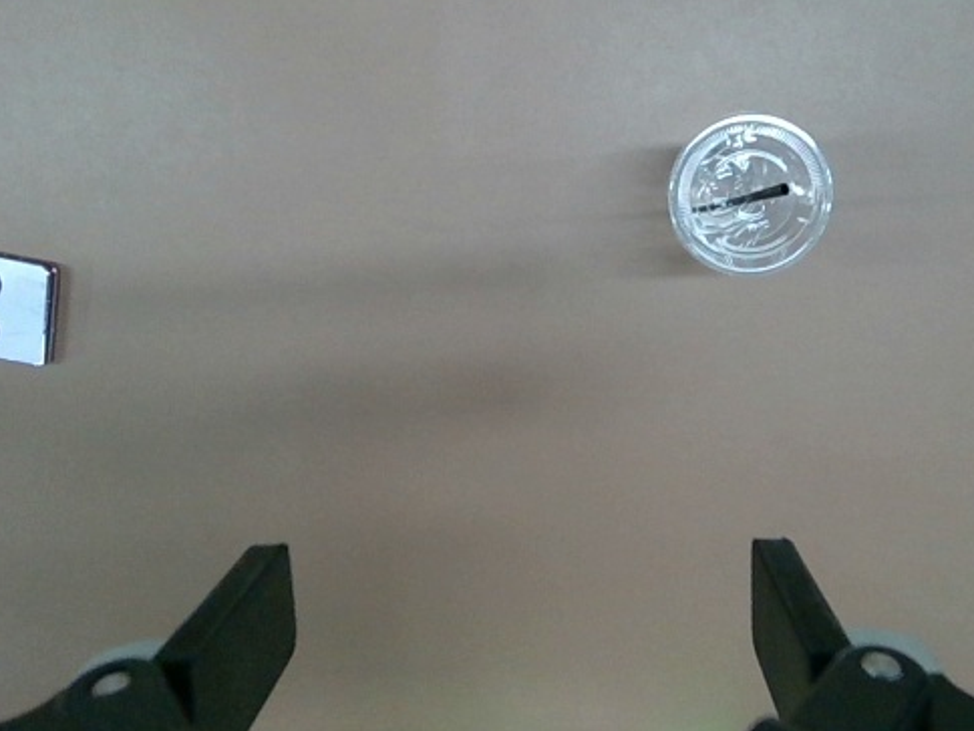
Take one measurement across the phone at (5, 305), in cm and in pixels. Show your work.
Actual size ≈ 8.6 cm
Opposite edges: (1, 358), (10, 256)
Apparent size = √((10 − 1)² + (358 − 256)²) = 102 px
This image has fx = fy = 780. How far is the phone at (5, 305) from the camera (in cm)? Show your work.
Depth = focal length × actual size / apparent size = 780 × 8.6 / 102 = 65.8 cm
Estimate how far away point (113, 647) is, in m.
0.692
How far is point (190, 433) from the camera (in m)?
0.656
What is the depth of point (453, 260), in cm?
62.3
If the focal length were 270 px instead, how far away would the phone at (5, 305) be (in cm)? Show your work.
Depth = focal length × actual size / apparent size = 270 × 8.6 / 102 = 22.8 cm
